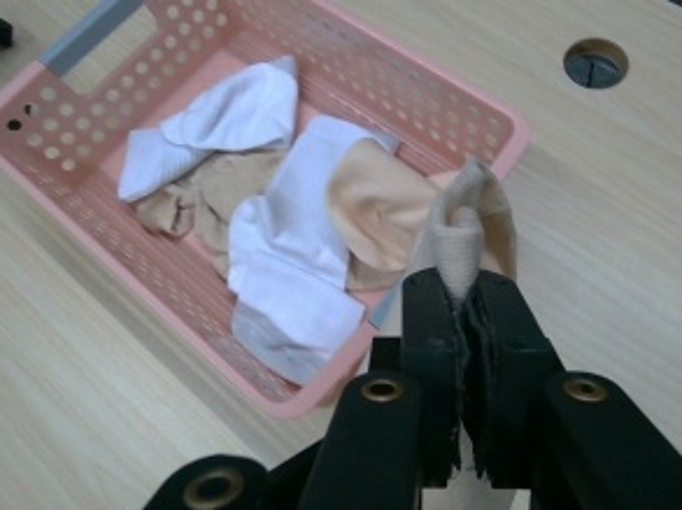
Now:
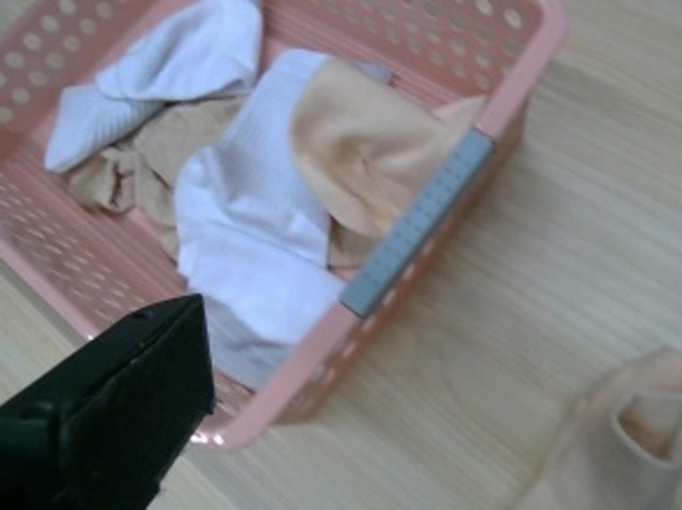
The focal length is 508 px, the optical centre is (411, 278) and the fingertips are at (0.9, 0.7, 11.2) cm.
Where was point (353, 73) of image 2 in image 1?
[376, 152]
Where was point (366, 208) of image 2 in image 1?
[379, 248]
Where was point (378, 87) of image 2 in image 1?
[394, 163]
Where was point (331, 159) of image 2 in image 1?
[355, 211]
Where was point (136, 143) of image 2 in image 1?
[192, 181]
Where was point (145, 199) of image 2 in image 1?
[202, 228]
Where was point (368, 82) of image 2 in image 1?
[387, 160]
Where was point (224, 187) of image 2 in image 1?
[270, 226]
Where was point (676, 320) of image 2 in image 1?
[600, 342]
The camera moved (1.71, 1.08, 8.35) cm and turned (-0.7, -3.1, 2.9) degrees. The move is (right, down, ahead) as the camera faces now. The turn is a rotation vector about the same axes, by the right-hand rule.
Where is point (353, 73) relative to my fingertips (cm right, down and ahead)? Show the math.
In image 1: (376, 152)
Lens distortion: small
Without the rotation = (376, 152) rotated by (0.7, 3.1, -2.9) degrees = (397, 147)
Disparity in y = 147 - 73 = 74 px
Pixels from centre = 147 - 278 = -131 px
Depth = (focal length × move down - pixels from centre × move ahead) / disparity = (508 × 1.08 - (-131) × 8.35) / 74 = (548.64 - (-1093.85)) / 74 = 1642.49 / 74 = 22.2 cm
Right of the camera = (x - centre x) × depth / focal length = (353 - 411) × 22.2 / 508 = -2.5 cm
Down from the camera = (y - centre y) × depth / focal length = (73 - 278) × 22.2 / 508 = -9.0 cm
Offset = (right, down, depth) - fingertips = (-2.5, -9.0, 22.2) - (0.9, 0.7, 11.2) = (-3.4, -9.7, 11.0) cm
Between the fingers? no
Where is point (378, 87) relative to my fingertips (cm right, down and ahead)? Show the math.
In image 1: (394, 163)
Lens distortion: small
Without the rotation = (394, 163) rotated by (0.7, 3.1, -2.9) degrees = (416, 157)
Disparity in y = 157 - 87 = 70 px
Pixels from centre = 157 - 278 = -121 px
Depth = (focal length × move down - pixels from centre × move ahead) / disparity = (508 × 1.08 - (-121) × 8.35) / 70 = (548.64 - (-1010.35)) / 70 = 1558.99 / 70 = 22.3 cm
Right of the camera = (x - centre x) × depth / focal length = (378 - 411) × 22.3 / 508 = -1.4 cm
Down from the camera = (y - centre y) × depth / focal length = (87 - 278) × 22.3 / 508 = -8.4 cm
Offset = (right, down, depth) - fingertips = (-1.4, -8.4, 22.3) - (0.9, 0.7, 11.2) = (-2.3, -9.1, 11.1) cm
Between the fingers? no
